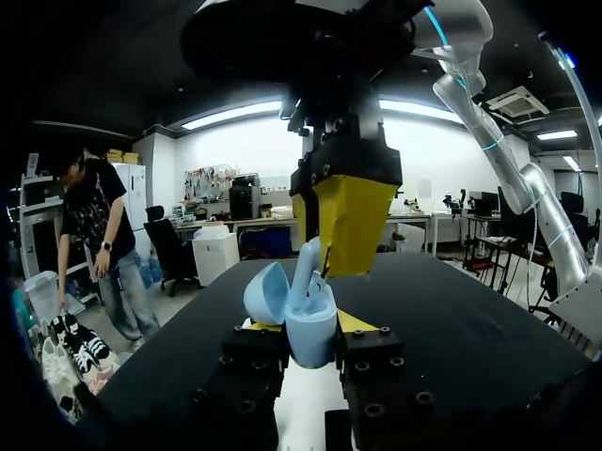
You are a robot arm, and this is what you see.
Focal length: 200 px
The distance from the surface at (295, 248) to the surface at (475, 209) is 9.2 feet.
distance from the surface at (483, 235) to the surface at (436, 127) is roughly 6.9 feet
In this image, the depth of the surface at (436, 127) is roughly 9.1 feet.
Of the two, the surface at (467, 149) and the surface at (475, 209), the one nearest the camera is the surface at (475, 209).
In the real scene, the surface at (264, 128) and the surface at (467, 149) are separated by 12.7 feet, point to point.
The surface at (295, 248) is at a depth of 10.5 feet.
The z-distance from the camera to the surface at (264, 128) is 9.6 feet.
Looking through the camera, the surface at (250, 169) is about 9.9 feet away.
